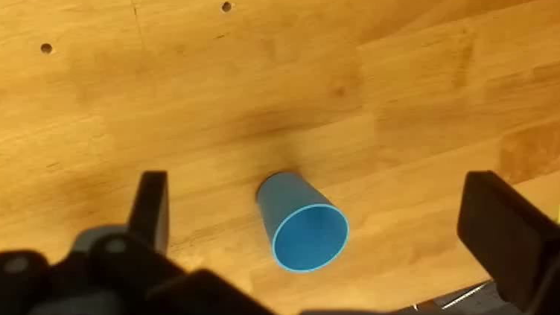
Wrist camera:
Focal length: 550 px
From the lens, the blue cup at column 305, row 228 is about 0.573 meters away.
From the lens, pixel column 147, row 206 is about 0.132 meters away.
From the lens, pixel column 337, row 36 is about 0.523 meters away.
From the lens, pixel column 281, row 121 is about 0.545 meters away.
